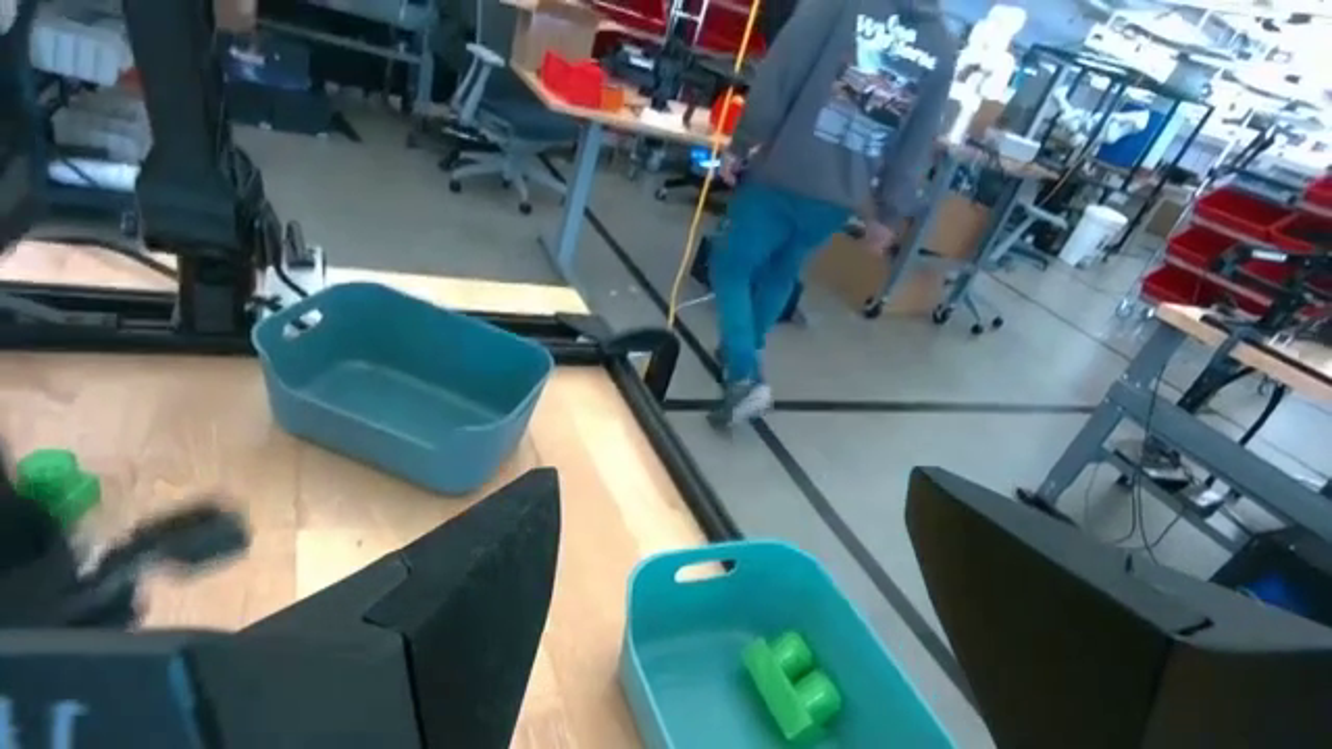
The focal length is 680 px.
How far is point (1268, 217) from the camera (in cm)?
367.5
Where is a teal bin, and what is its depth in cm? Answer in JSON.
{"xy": [404, 383], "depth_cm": 59.8}
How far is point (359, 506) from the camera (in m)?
0.470
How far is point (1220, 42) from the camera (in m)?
4.322
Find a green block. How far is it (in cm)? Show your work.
Position in the image: (53, 481)
Opposite edges: (29, 456), (87, 513)
Size in pixels = sqrt((87 - 29)^2 + (513 - 456)^2) = 81 px
Actual size ≈ 4.4 cm
Distance from the camera = focal length * actual size / size in pixels = 680 * 4.4 / 81 = 36.9 cm
